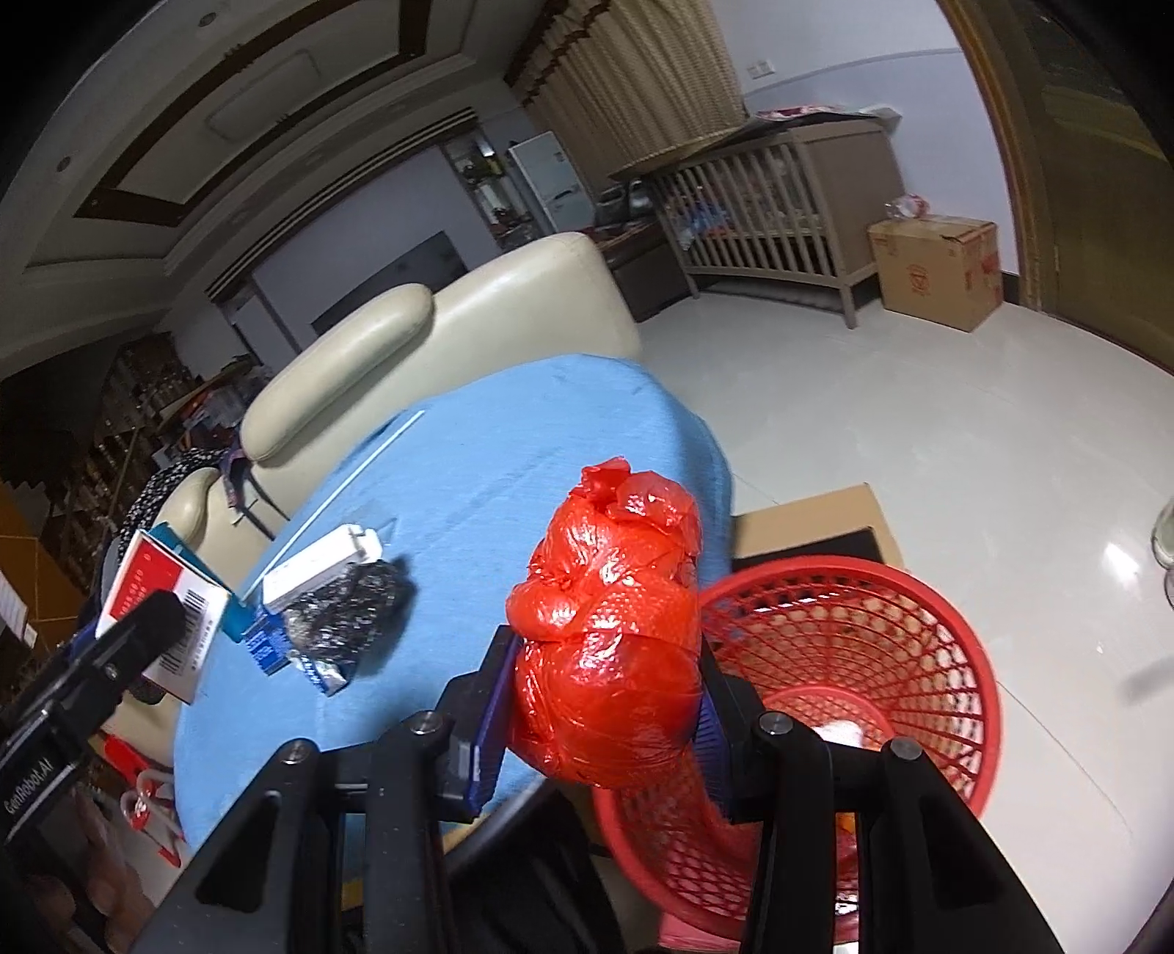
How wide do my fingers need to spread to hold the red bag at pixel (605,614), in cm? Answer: Roughly 4.4 cm.
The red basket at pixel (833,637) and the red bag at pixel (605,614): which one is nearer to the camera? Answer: Pretty sure it's the red bag.
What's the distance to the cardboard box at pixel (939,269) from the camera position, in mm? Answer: The cardboard box at pixel (939,269) sits about 1099 mm away.
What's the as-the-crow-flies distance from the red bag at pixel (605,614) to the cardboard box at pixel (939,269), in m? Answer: Just about 1.862 m.
